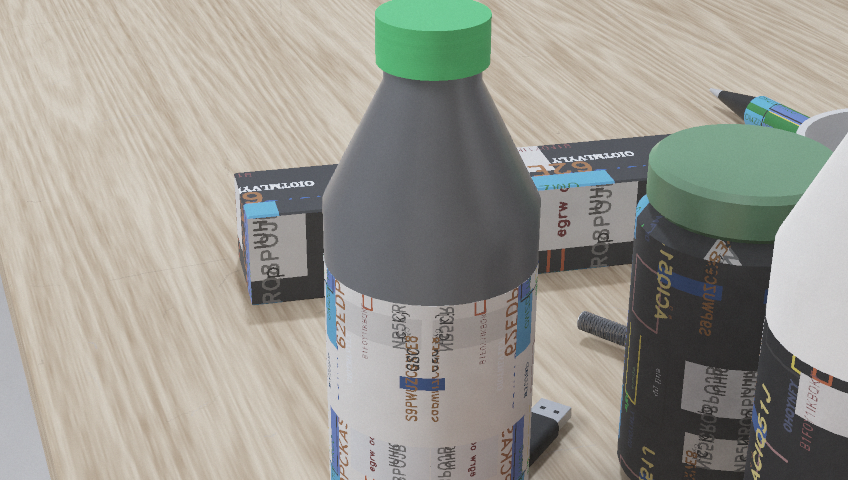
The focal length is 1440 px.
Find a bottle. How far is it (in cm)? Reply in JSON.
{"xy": [431, 264], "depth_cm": 36.7}
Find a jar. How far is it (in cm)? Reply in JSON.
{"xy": [704, 295], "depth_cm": 42.0}
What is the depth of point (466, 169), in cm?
36.7
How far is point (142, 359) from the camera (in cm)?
54.4
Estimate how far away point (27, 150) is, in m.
0.723
